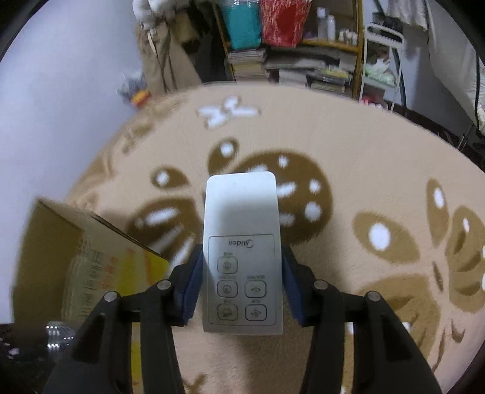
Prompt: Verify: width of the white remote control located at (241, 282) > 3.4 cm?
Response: yes

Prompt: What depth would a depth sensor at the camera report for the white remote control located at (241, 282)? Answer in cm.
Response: about 9.9 cm

